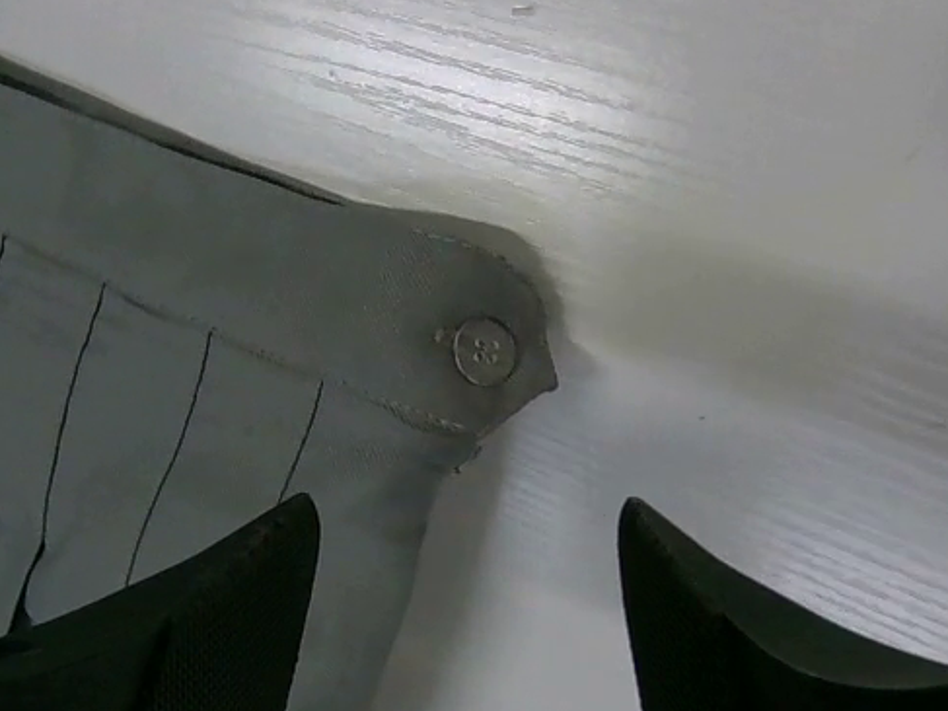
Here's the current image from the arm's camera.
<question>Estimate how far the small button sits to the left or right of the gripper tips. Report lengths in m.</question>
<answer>Right by 0.003 metres.</answer>
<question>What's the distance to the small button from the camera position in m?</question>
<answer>About 0.181 metres.</answer>
